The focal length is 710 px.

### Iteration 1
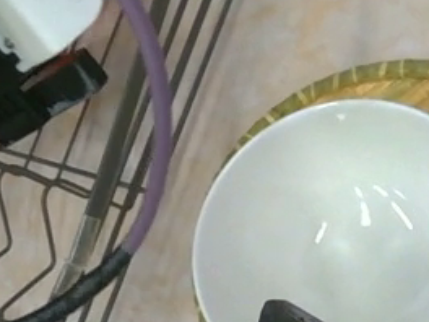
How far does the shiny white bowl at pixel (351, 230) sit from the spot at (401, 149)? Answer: ~5.1 cm
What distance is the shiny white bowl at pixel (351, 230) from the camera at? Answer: ~33.2 cm
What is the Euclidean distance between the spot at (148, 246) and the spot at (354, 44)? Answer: ~15.4 cm
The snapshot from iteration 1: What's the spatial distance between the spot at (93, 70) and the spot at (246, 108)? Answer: ~9.4 cm

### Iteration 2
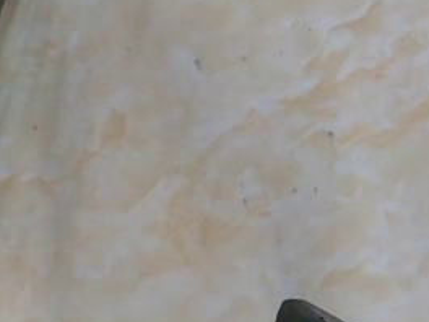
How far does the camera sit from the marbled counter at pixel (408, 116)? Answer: ~35.6 cm

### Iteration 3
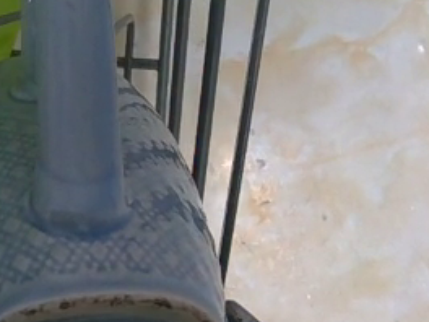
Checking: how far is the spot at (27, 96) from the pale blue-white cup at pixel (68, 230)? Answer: ~3.1 cm
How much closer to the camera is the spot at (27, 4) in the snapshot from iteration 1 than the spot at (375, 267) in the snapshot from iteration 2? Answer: 4.9 cm
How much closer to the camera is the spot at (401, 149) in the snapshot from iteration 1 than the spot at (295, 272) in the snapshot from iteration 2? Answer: 5.1 cm
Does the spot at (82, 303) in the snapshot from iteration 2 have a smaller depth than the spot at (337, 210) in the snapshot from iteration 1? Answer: No
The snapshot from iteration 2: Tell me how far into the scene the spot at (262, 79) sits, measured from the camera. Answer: ~38.3 cm
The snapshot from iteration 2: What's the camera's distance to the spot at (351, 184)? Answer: ~35.4 cm
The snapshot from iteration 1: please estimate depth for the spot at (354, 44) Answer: ~38.8 cm
